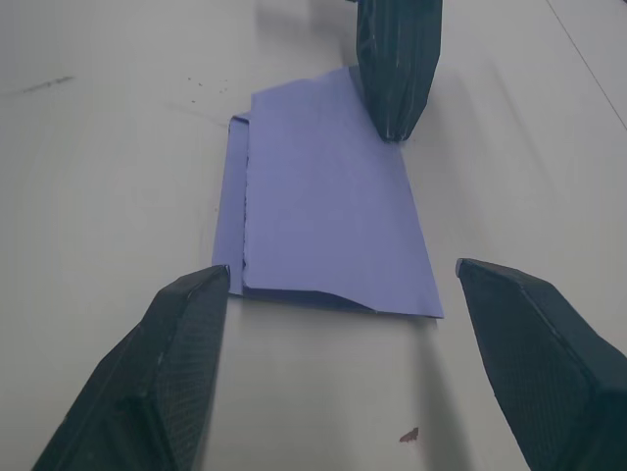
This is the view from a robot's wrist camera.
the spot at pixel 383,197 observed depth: 5.6 in
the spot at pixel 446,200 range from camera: 6.2 in
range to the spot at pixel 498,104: 8.0 in
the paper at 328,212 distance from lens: 5.0 in
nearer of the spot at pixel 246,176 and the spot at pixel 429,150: the spot at pixel 246,176
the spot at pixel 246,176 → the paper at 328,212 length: 1.2 in
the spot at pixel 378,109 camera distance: 6.2 in
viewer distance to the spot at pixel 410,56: 6.0 in
